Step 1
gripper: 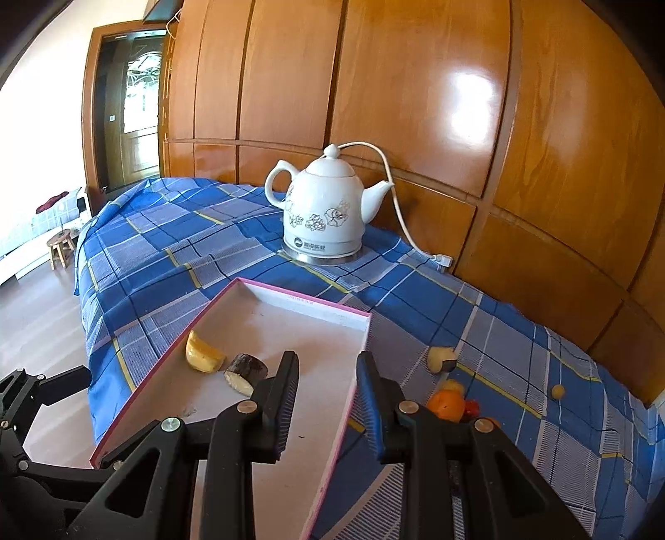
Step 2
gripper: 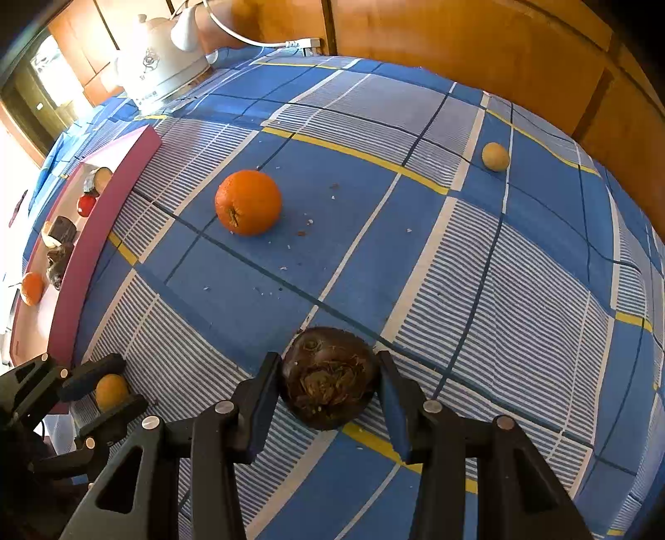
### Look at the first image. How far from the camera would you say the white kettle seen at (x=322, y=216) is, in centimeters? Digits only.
39.2

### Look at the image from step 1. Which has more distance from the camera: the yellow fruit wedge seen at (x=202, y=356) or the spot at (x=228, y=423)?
yellow fruit wedge seen at (x=202, y=356)

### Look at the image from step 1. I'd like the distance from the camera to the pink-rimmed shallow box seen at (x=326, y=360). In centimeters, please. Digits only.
27.9

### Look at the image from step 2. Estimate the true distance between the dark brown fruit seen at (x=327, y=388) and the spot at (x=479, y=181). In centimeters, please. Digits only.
17.4

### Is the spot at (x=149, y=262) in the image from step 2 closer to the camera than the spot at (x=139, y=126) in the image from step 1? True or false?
True

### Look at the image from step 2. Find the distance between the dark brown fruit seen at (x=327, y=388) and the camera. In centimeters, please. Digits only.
9.8

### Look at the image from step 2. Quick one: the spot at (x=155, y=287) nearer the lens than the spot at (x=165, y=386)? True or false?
False

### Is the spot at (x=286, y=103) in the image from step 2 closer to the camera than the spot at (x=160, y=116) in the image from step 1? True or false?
True

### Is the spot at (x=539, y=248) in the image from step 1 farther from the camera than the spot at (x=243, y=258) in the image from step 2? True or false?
True

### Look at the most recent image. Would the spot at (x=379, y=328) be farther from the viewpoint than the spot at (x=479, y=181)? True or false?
False

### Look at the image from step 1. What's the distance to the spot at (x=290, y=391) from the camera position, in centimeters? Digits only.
9.5

